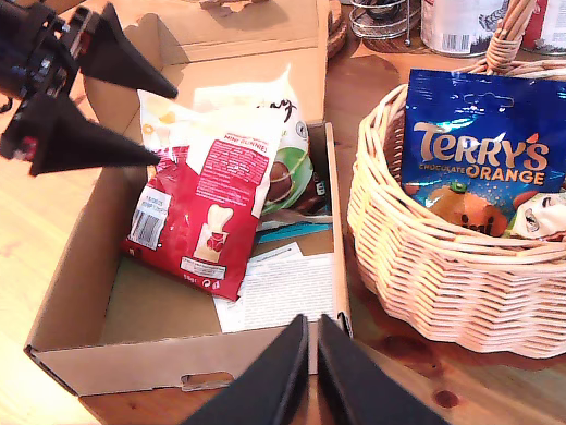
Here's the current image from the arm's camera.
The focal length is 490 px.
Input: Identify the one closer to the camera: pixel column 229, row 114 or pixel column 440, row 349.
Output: Pixel column 440, row 349
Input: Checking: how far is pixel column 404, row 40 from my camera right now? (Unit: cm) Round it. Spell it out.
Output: Sixty-two centimetres
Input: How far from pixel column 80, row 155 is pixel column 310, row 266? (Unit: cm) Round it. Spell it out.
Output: Nineteen centimetres
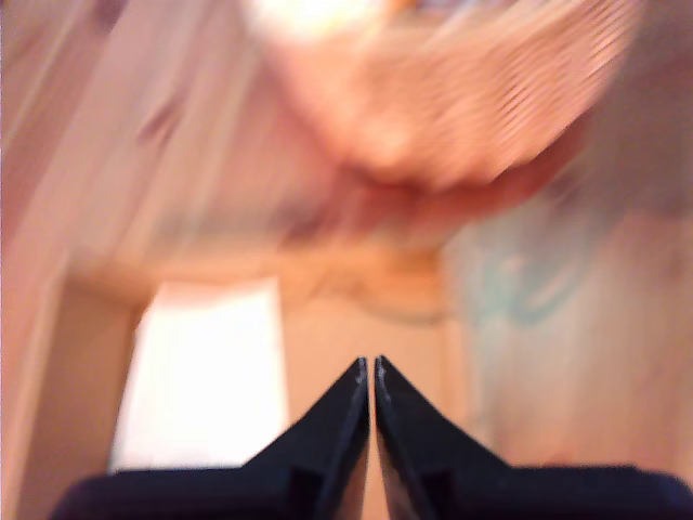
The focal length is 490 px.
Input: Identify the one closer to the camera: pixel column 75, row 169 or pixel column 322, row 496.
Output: Pixel column 322, row 496
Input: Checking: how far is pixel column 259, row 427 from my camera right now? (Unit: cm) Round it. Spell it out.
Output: Twenty-six centimetres
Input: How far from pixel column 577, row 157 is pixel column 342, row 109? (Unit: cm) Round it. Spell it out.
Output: Fourteen centimetres
